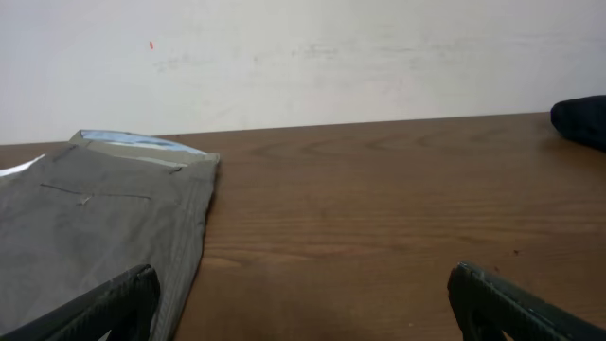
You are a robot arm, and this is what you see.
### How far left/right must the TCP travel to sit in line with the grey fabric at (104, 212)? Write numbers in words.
Left by twenty centimetres.

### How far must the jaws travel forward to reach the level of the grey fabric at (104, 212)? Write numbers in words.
Nineteen centimetres.

